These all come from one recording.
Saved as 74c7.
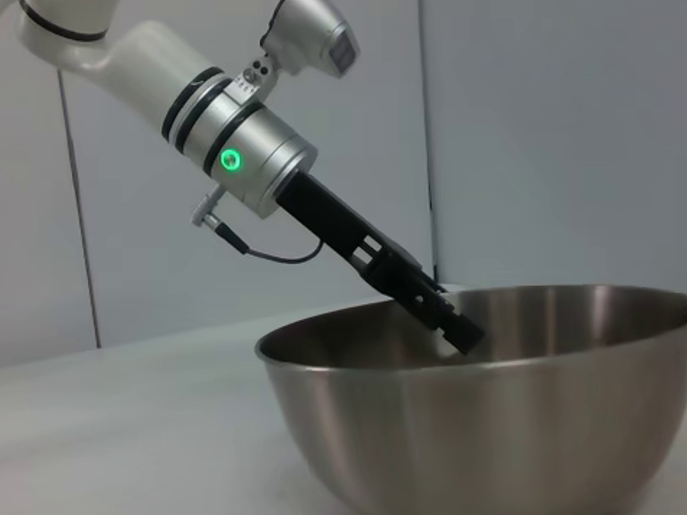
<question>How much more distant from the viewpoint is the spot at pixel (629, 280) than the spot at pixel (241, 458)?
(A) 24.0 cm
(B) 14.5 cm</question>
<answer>A</answer>
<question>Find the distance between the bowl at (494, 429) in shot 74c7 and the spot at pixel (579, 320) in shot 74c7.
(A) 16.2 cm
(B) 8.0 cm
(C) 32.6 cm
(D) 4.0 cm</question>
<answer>A</answer>
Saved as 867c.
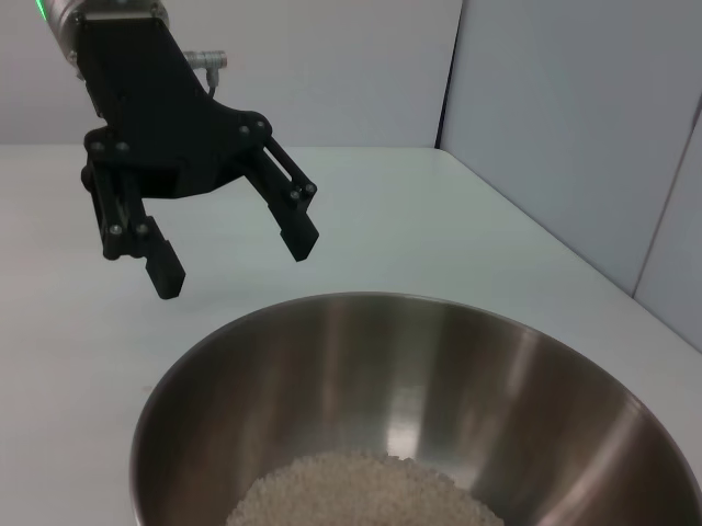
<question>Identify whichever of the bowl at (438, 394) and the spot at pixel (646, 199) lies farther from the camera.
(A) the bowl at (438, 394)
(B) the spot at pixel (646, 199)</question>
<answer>B</answer>
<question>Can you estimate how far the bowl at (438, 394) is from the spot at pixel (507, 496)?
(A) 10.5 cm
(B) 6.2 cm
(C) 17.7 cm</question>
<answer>B</answer>
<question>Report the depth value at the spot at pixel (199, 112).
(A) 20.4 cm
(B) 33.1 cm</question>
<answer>B</answer>
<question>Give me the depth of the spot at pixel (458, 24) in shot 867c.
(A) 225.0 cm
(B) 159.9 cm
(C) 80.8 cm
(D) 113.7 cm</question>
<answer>C</answer>
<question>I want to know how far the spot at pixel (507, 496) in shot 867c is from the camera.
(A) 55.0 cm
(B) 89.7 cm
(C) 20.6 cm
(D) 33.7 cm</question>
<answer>D</answer>
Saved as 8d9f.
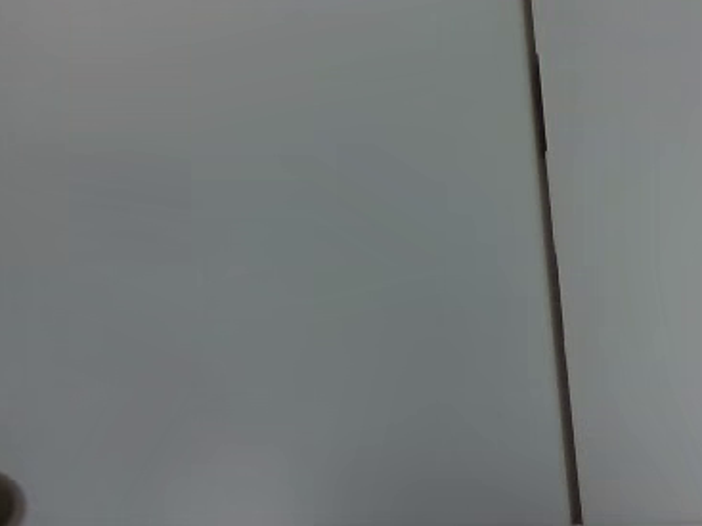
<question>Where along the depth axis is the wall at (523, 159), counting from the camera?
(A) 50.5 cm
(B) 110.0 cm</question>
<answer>A</answer>
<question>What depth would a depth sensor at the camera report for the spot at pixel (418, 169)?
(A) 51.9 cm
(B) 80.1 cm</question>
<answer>A</answer>
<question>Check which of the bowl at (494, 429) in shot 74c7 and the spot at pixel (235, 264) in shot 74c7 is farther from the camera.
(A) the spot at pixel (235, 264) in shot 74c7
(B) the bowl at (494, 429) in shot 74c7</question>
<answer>A</answer>
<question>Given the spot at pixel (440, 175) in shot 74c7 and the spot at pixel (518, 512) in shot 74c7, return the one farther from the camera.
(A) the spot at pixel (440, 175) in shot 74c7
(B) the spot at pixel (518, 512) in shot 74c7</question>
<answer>A</answer>
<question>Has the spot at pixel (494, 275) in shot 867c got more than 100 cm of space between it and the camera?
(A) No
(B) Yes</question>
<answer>A</answer>
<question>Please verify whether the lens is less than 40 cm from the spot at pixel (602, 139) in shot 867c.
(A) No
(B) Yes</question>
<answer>A</answer>
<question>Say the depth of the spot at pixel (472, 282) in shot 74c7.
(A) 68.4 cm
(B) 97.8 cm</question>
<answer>B</answer>
